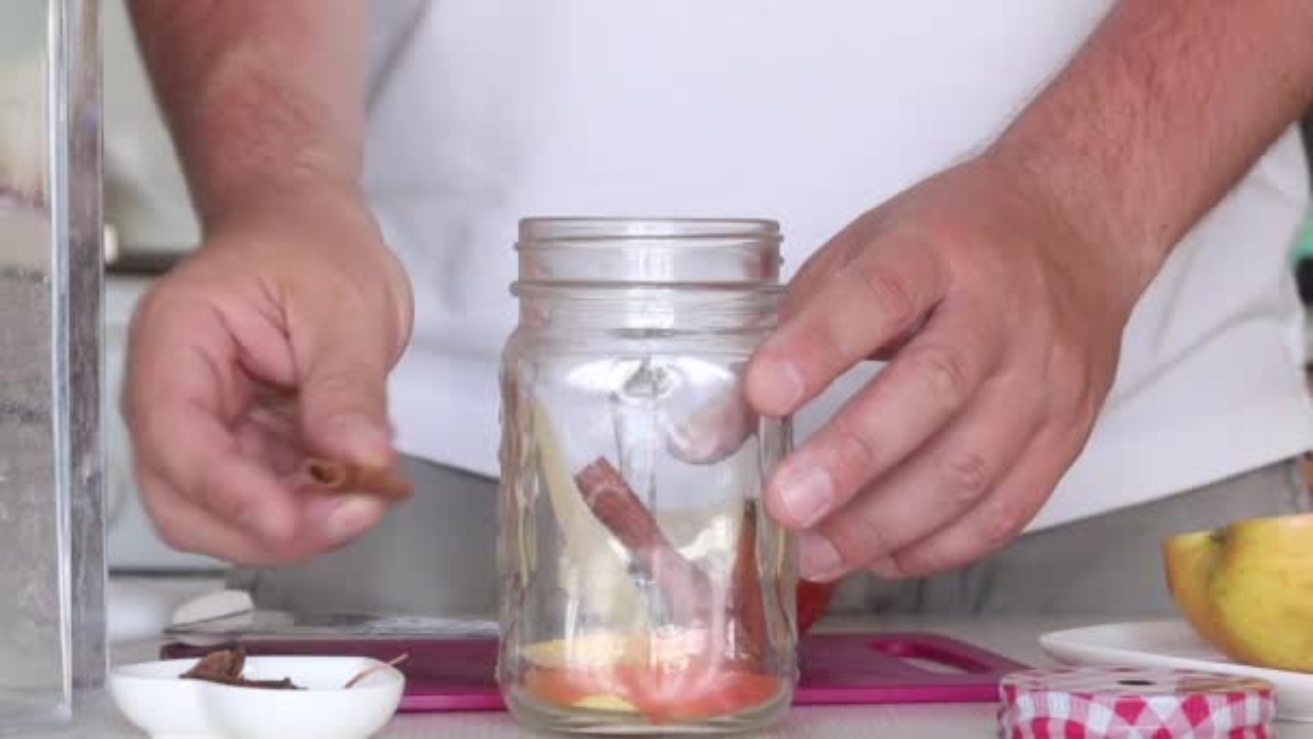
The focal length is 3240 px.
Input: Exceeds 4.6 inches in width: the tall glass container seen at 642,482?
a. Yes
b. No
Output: b.
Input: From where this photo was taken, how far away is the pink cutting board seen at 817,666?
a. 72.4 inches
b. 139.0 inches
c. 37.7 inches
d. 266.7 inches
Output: c.
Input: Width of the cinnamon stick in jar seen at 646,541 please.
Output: 0.4 inches
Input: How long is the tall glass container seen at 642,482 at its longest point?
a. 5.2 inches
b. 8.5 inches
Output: a.
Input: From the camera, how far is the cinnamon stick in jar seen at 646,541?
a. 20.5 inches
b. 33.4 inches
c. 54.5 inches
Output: b.
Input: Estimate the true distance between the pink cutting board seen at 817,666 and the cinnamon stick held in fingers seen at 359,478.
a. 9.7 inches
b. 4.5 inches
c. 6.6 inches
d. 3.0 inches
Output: c.
